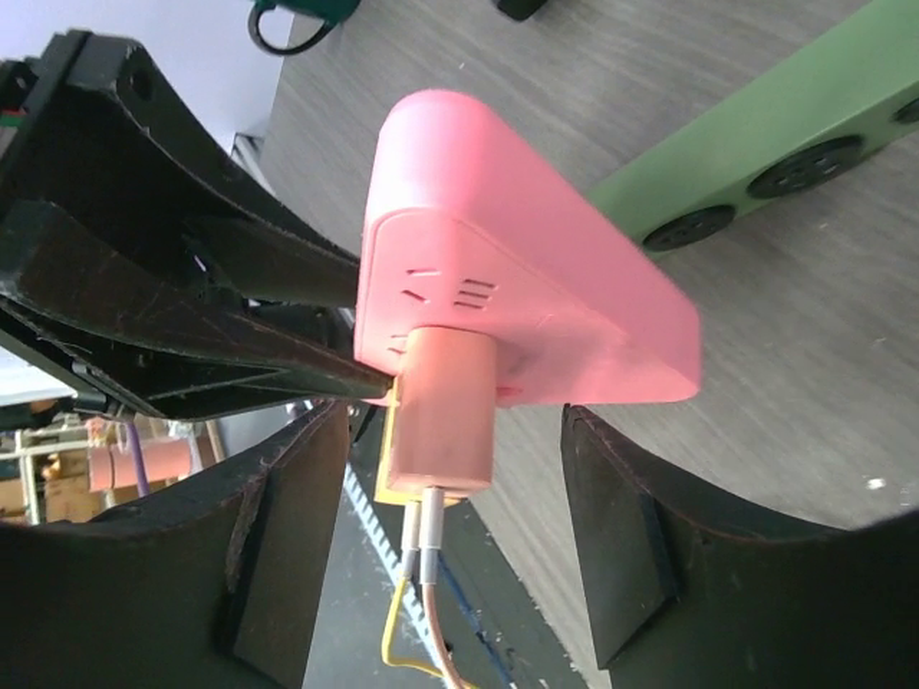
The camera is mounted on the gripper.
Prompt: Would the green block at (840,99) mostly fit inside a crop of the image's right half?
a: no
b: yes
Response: b

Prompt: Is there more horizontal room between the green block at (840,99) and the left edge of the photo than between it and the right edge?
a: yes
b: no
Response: a

